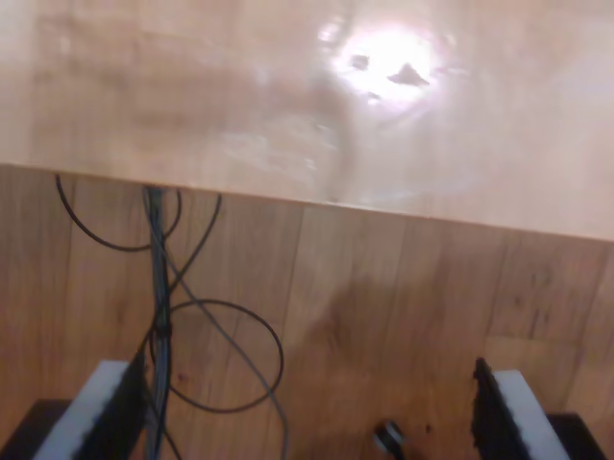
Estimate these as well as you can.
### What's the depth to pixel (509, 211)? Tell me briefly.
Around 29.1 centimeters.

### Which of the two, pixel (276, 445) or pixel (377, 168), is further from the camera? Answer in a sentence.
Pixel (276, 445) is more distant.

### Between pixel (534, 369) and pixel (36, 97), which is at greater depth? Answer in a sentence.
Pixel (534, 369) is deeper.

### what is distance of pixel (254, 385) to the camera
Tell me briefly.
About 102.9 centimeters from the camera.

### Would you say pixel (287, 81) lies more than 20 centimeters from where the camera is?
yes

